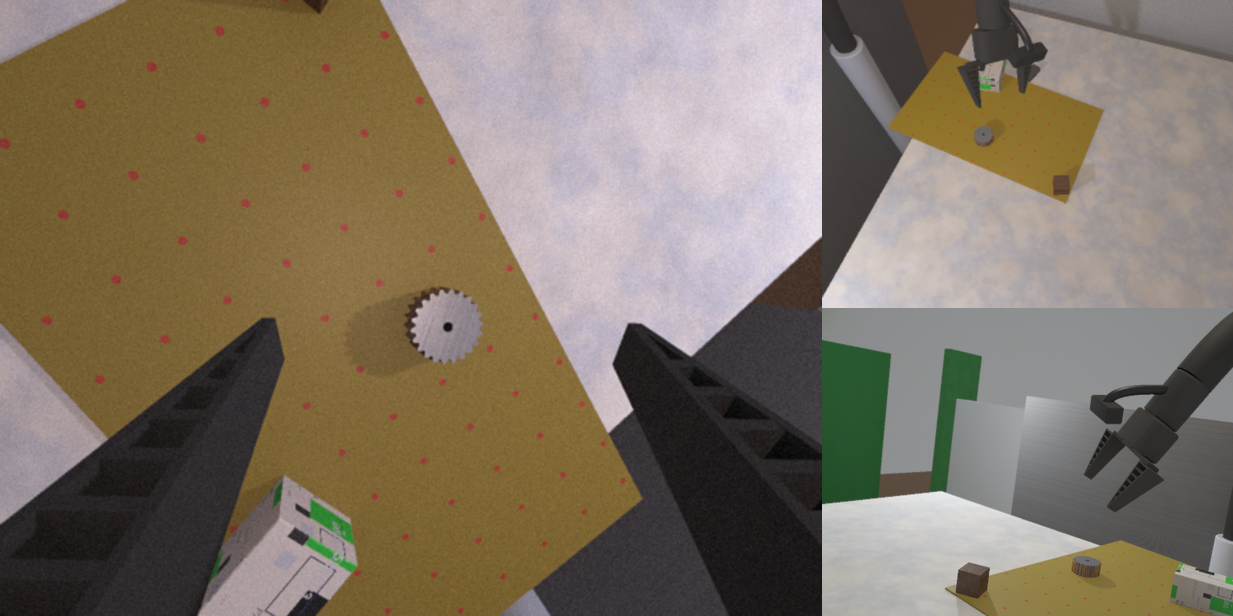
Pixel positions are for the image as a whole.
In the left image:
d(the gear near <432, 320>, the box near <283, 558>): 16.0 cm.
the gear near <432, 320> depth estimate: 25.9 cm.
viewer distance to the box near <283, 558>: 23.0 cm.
